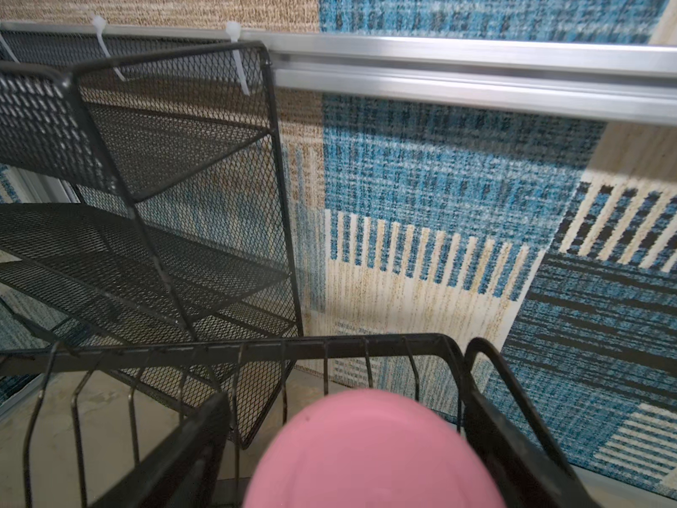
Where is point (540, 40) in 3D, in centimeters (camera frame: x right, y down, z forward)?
(13.2, -13.0, 18.1)

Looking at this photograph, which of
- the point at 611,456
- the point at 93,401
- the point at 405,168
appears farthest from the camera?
the point at 93,401

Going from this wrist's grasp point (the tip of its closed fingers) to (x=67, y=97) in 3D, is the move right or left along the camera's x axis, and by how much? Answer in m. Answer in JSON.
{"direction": "left", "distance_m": 0.097}

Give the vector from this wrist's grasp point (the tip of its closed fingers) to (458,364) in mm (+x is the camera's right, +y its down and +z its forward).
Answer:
(66, 9, 65)

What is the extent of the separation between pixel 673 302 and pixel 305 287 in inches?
14.09

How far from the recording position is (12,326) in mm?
436

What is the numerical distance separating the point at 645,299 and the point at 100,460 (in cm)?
58.4

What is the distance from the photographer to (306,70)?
0.609 ft

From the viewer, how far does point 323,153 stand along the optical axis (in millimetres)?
276

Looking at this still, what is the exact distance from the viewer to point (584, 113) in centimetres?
13.9

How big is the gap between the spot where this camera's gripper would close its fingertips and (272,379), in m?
0.27

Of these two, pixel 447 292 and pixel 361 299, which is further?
pixel 361 299

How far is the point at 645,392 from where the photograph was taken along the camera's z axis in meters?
0.28

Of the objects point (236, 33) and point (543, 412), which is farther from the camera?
point (543, 412)

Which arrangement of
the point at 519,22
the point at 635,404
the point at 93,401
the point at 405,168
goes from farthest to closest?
the point at 93,401 → the point at 635,404 → the point at 405,168 → the point at 519,22

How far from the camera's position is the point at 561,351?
29.4cm

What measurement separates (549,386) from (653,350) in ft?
0.32

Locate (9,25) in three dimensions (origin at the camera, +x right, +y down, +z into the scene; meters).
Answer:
(-0.299, -0.195, 0.265)

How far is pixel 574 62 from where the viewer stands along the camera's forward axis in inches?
5.22

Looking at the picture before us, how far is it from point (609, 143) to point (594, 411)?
0.28 metres

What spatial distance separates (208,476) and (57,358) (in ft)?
0.45

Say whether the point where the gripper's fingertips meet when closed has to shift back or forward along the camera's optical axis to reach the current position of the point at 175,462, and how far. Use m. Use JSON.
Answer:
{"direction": "back", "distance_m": 0.026}

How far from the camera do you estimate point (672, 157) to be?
19.0cm

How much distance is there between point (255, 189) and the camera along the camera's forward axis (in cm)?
32.4

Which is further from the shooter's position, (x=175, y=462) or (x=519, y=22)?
(x=519, y=22)

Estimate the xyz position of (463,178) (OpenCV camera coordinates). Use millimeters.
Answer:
(109, -61, 244)

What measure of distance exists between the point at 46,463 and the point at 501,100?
55.1 cm
